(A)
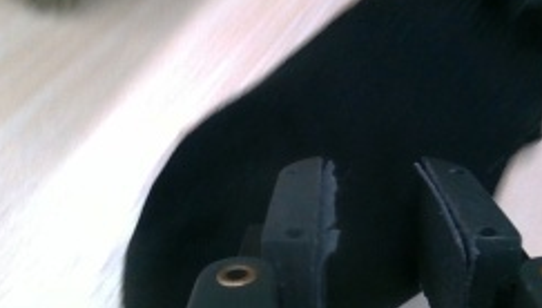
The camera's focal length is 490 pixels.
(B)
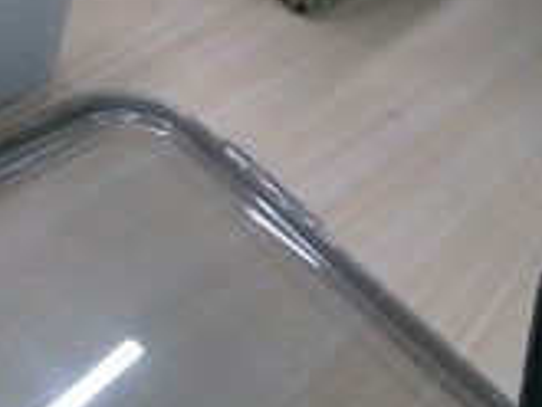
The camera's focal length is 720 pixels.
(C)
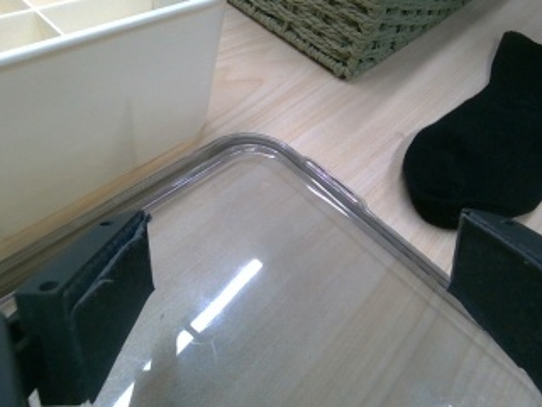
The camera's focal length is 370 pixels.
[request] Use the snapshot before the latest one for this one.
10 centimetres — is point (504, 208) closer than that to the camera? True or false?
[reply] false
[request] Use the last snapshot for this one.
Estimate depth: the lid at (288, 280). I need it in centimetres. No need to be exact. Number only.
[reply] 16
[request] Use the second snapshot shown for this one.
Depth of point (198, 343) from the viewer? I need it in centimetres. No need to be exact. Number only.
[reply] 17
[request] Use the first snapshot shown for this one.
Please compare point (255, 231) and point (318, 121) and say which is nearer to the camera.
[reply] point (255, 231)
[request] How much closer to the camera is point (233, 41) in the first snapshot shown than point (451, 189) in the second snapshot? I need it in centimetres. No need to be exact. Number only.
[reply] 9
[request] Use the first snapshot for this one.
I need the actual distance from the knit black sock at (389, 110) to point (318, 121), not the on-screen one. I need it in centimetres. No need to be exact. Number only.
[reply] 3
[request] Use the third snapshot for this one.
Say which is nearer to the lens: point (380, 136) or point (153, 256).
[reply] point (153, 256)
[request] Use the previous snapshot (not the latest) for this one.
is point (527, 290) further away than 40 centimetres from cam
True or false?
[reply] false
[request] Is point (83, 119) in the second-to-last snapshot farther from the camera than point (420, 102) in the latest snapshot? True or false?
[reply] false
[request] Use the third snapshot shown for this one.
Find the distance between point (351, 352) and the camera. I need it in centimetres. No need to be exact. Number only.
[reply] 15
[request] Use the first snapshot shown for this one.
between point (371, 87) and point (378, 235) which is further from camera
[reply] point (371, 87)
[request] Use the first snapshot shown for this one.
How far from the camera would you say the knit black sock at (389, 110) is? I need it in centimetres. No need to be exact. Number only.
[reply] 15
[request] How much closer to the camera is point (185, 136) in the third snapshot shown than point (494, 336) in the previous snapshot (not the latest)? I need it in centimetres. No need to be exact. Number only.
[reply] 3
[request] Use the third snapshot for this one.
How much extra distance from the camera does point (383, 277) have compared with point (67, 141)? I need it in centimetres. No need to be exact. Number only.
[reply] 4
